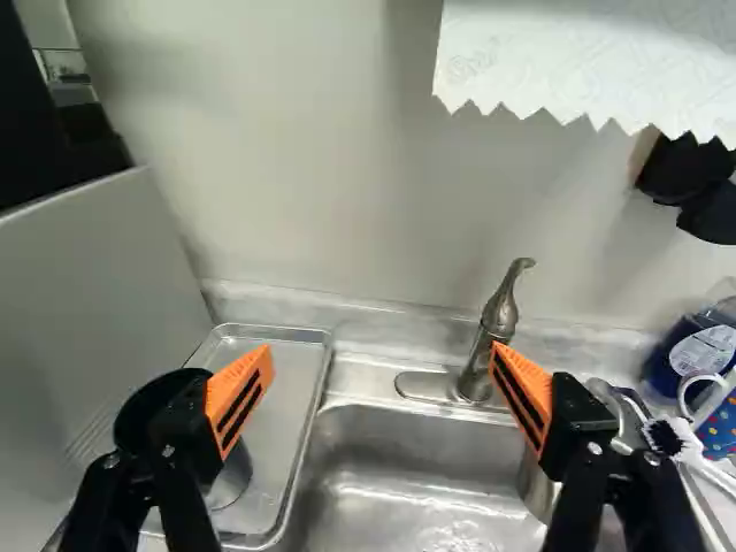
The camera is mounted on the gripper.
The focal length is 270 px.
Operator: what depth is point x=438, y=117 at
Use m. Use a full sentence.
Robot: Measured from the camera, point x=438, y=117 is 0.34 meters away.
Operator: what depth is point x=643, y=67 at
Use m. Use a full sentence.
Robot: Measured from the camera, point x=643, y=67 is 0.15 meters away.
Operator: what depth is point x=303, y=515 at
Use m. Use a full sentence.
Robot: Measured from the camera, point x=303, y=515 is 0.44 meters away.
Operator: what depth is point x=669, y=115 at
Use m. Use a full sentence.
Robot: Measured from the camera, point x=669, y=115 is 0.15 meters away.
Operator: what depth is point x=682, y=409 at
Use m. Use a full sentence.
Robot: Measured from the camera, point x=682, y=409 is 0.41 meters away.
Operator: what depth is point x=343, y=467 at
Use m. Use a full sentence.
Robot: Measured from the camera, point x=343, y=467 is 0.51 meters away.
